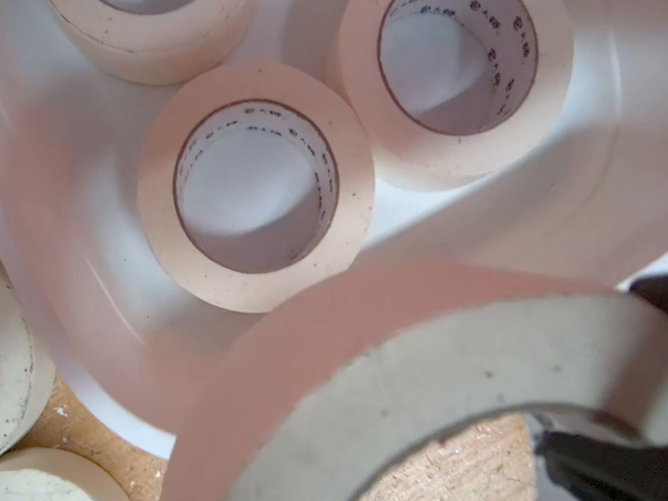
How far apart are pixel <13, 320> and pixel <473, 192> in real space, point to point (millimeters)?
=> 221
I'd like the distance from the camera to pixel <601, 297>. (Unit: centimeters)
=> 8.0
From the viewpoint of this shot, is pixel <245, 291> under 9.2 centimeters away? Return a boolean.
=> false
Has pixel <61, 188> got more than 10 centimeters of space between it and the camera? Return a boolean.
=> true
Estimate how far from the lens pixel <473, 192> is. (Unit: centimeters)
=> 26.9
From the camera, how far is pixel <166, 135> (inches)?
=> 8.2
